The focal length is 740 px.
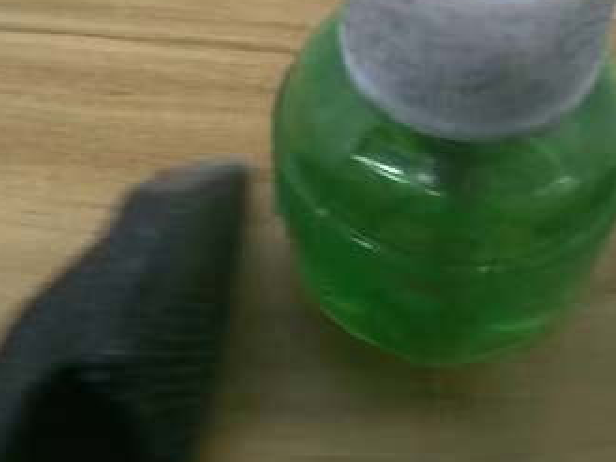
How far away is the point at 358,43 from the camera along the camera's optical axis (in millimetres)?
65

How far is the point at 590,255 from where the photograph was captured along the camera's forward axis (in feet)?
0.249

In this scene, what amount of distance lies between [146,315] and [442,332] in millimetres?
32

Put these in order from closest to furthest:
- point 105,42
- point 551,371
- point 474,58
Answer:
point 474,58 → point 551,371 → point 105,42

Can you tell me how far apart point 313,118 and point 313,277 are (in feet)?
0.067

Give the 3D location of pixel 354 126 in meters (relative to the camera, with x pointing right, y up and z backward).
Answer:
(0.004, 0.010, -0.070)

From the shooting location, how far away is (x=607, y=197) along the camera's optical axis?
71 mm

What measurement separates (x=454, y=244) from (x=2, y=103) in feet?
0.274

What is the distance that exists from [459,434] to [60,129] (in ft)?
0.245

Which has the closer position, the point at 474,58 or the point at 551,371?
the point at 474,58

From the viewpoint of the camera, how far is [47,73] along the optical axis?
12.6 cm

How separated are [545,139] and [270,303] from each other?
48 millimetres

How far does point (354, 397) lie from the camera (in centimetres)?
9.2

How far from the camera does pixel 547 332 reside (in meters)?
0.095

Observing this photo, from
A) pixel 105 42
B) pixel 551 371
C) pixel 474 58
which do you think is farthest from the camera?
pixel 105 42

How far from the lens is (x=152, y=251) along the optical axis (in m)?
0.072

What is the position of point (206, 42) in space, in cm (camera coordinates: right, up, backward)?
(-1.7, 3.3, -12.8)

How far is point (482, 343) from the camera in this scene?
3.27 inches

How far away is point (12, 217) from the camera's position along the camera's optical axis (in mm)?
109

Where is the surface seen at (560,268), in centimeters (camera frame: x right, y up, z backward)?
(2.6, -0.4, -7.5)

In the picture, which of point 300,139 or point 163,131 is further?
point 163,131
